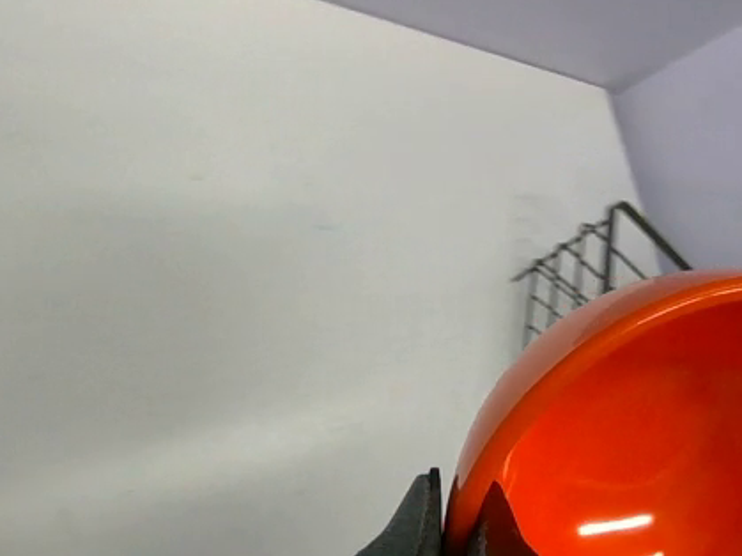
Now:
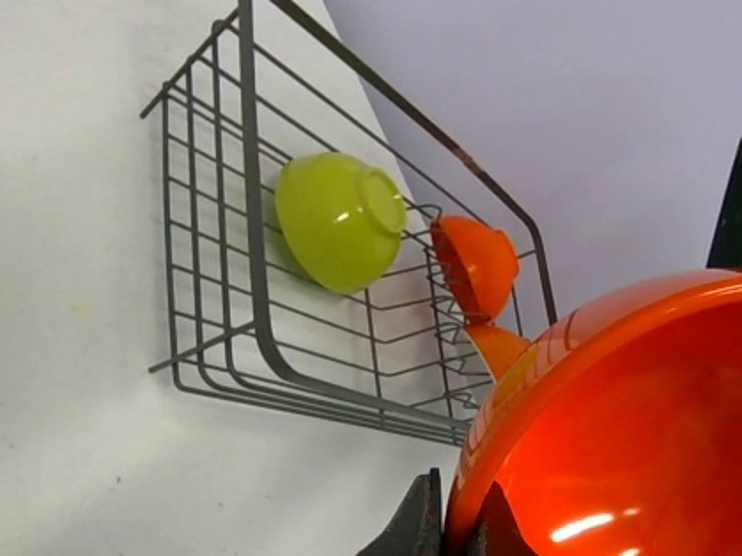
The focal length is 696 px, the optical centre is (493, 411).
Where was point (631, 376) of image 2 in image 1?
moved
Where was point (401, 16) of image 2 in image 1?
[695, 205]
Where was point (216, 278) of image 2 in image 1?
hidden
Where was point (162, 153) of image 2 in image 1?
[525, 308]
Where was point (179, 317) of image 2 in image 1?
hidden
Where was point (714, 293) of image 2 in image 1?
moved
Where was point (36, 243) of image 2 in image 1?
[446, 364]
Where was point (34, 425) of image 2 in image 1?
hidden
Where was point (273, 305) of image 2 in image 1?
hidden
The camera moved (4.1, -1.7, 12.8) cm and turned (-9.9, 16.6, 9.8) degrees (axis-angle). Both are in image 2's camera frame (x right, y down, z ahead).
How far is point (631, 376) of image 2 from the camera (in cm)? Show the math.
In image 1: it moved, so can't triangulate
Depth by eye ≈ 17.3 cm
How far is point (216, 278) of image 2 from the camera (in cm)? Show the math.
In image 1: hidden, so can't triangulate
Depth by eye ≈ 44.4 cm
